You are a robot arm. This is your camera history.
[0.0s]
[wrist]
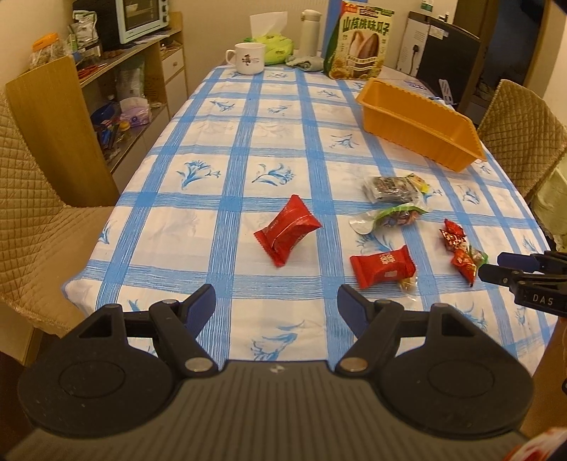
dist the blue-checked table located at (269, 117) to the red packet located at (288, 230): 30.4 centimetres
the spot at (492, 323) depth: 23.1 centimetres
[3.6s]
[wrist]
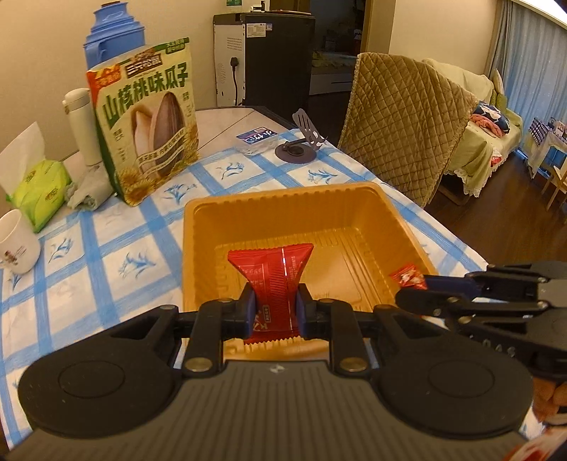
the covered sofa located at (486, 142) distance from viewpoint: 123.9 centimetres
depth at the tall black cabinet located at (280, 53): 80.3 centimetres
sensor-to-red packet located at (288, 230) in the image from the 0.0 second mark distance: 26.3 centimetres
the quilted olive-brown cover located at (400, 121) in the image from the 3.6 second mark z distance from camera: 74.3 centimetres
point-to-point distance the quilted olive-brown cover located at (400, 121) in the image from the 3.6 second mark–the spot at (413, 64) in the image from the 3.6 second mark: 20.0 centimetres
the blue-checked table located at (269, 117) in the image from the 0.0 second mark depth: 47.9 centimetres
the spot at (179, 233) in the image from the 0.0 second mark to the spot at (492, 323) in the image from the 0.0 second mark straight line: 40.3 centimetres
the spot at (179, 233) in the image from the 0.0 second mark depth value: 29.2 centimetres
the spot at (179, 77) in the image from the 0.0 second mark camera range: 125.6 centimetres
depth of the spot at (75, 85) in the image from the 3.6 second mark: 67.8 centimetres
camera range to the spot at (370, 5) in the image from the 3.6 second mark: 133.5 centimetres
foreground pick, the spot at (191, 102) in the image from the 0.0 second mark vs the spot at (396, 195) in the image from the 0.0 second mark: the spot at (396, 195) in the image from the 0.0 second mark
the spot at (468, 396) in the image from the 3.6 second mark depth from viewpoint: 3.8 centimetres
